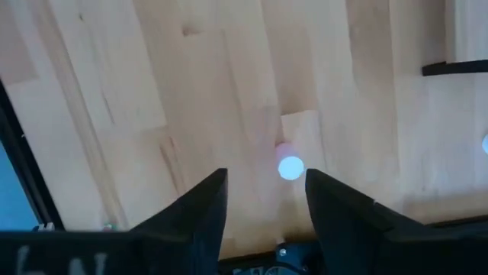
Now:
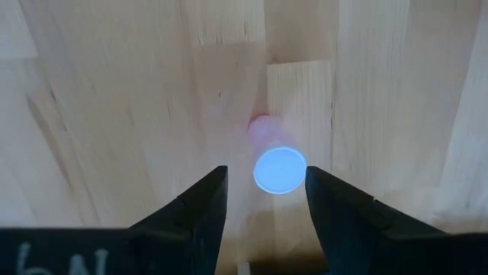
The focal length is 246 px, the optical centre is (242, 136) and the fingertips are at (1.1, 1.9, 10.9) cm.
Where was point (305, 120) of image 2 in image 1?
[306, 143]
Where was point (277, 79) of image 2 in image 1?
[287, 123]
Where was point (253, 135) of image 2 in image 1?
[277, 154]
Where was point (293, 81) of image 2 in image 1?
[296, 123]
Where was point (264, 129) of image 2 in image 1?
[282, 150]
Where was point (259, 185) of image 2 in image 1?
[284, 182]
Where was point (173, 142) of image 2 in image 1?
[233, 162]
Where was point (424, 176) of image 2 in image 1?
[387, 171]
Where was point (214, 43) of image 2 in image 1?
[251, 109]
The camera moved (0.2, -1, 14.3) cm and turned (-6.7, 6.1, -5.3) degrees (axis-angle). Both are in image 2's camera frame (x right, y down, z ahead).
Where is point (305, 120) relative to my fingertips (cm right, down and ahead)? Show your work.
In image 1: (306, 143)
Lens distortion: small
With the camera's turn undone = (306, 143) rotated by (6.7, -6.1, 5.3) degrees = (279, 119)
Shift in x = 279 - 305 = -26 px
Pixels from centre = 279 - 242 = 37 px
Depth = (focal length * move right - pixels from centre * move ahead) / shift = (246 * 0.2 - 37 * 14.3) / (-26) = (49.2 - 529.1) / (-26) = -479.9 / (-26) = 18.5 cm
Right of the camera = (x - centre x) * depth / focal length = (305 - 242) * 18.5 / 246 = 4.7 cm
Down from the camera = (y - centre y) * depth / focal length = (120 - 136) * 18.5 / 246 = -1.2 cm
Offset = (right, down, depth) - fingertips = (4.7, -1.2, 18.5) - (1.1, 1.9, 10.9) = (3.6, -3.1, 7.6) cm
Would closing now pinch that exact spot? no
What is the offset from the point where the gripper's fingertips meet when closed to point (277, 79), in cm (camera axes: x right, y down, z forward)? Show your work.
In image 1: (287, 123)
Lens distortion: small
With the camera's turn undone = (287, 123) rotated by (6.7, -6.1, 5.3) degrees = (263, 97)
Shift in y = 97 - 79 = 18 px
Pixels from centre = 97 - 136 = -39 px
Depth = (focal length * move down - pixels from centre * move ahead) / shift = (246 * (-1) - (-39) * 14.3) / 18 = (-246 - (-557.7)) / 18 = 311.7 / 18 = 17.3 cm
Right of the camera = (x - centre x) * depth / focal length = (277 - 242) * 17.3 / 246 = 2.5 cm
Down from the camera = (y - centre y) * depth / focal length = (79 - 136) * 17.3 / 246 = -4.0 cm
Offset = (right, down, depth) - fingertips = (2.5, -4.0, 17.3) - (1.1, 1.9, 10.9) = (1.4, -5.9, 6.4) cm
Would closing now pinch that exact spot? no
